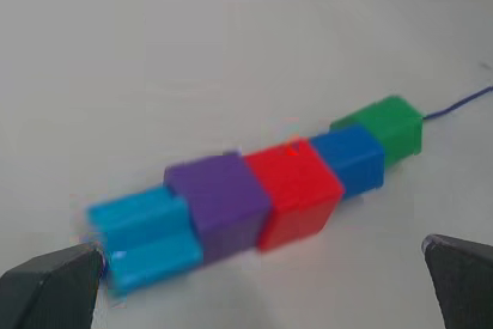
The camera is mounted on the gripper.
- Asked which side of the red block located at x=303, y=189 the purple block located at x=229, y=203 is on, which answer would be a lie, left or right? Format: JSON
- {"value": "right"}
- From the camera's view, to catch the red block located at x=303, y=189 before it topples sideways into the green block located at x=391, y=120, put the support on its left or right side? Format: JSON
- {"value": "right"}
- Is a right pan the correct fix for the green block located at x=391, y=120 being off-centre? Format: JSON
- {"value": "yes"}
- To crop the green block located at x=391, y=120 out of the photo while keeping the purple block located at x=229, y=203, which edge should you trim from: bottom or top? Format: JSON
- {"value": "top"}
